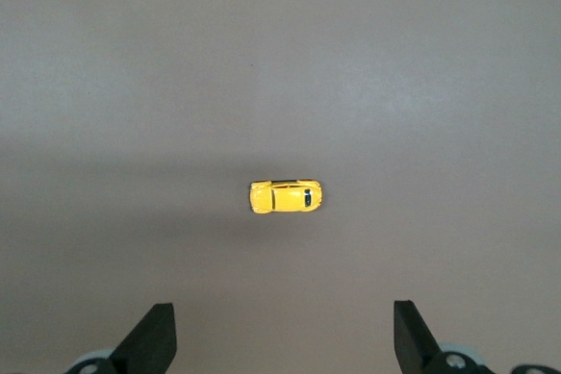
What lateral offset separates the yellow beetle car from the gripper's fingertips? 2.3 centimetres left.
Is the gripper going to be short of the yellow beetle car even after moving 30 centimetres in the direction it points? Yes
